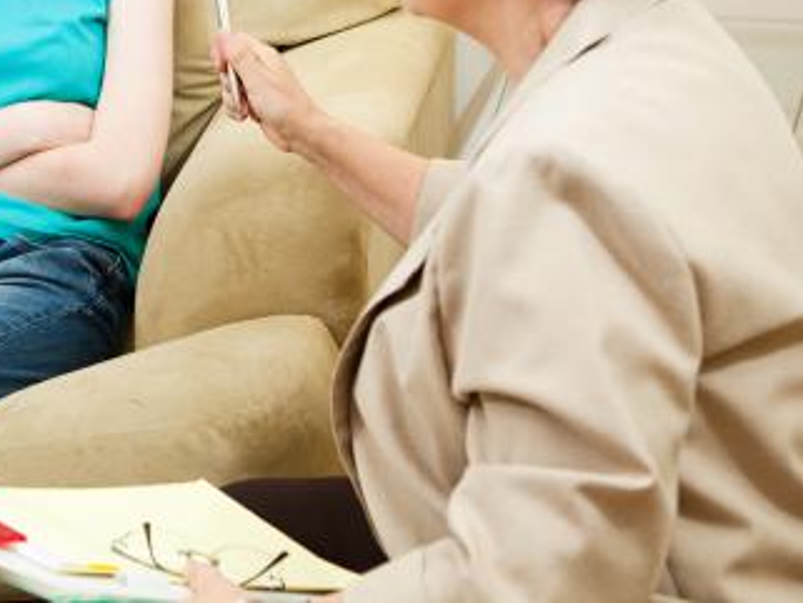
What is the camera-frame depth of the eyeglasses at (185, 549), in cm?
129.9
